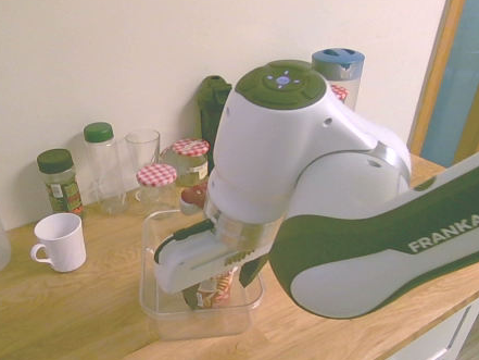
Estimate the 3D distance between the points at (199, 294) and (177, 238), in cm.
14.3
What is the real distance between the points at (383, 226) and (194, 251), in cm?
21.3
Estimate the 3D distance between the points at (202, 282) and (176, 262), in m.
0.095
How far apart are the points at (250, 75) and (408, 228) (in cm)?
17.3
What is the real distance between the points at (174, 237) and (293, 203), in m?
0.132
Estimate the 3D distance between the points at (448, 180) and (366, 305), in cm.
10.2
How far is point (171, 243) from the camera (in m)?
0.432
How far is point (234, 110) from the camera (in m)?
0.339
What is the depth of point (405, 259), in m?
0.272
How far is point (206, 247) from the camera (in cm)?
44.8
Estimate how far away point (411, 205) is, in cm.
25.8
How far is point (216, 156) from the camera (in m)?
0.384
